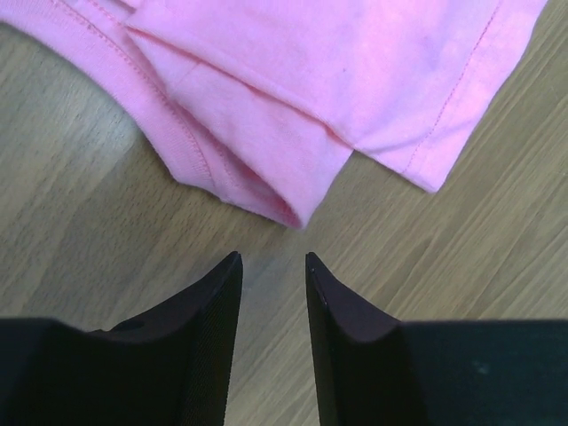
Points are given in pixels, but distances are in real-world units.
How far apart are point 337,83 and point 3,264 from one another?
15.3cm

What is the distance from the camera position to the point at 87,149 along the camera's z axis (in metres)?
0.133

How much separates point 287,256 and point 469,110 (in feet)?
0.384

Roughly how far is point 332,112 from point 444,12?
72 millimetres

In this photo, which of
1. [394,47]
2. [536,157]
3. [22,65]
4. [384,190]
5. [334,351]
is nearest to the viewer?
[334,351]

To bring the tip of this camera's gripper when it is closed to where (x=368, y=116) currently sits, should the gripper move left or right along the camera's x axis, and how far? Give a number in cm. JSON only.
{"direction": "right", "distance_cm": 4.2}

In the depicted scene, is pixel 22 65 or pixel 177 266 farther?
pixel 177 266

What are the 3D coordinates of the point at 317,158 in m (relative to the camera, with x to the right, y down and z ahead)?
(0.013, -0.024, 0.143)

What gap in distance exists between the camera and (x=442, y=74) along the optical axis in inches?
6.40

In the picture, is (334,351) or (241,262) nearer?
(334,351)

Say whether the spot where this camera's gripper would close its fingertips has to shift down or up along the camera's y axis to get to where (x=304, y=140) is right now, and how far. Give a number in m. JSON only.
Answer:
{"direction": "up", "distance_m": 0.047}

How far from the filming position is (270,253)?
0.171 metres

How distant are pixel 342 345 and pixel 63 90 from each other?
13.0cm

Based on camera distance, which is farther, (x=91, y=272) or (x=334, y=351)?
(x=91, y=272)

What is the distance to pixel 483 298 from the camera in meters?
0.224

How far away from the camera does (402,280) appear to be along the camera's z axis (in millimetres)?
200

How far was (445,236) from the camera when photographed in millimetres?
198

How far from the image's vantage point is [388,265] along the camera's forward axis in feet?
0.635

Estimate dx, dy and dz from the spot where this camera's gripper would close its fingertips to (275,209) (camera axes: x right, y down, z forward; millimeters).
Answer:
(1, -20, 7)

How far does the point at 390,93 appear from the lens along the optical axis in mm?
153

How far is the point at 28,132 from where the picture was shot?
12.6 centimetres

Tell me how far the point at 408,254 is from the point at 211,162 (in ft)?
0.396

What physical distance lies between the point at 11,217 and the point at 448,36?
0.200 meters

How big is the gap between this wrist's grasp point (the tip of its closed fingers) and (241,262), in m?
0.017

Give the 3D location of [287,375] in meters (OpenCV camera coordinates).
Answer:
(0.000, 0.091, 0.200)

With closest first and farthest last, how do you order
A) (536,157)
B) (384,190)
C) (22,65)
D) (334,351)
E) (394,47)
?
(334,351) < (22,65) < (394,47) < (384,190) < (536,157)

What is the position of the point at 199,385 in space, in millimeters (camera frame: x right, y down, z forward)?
(-21, 40, 82)
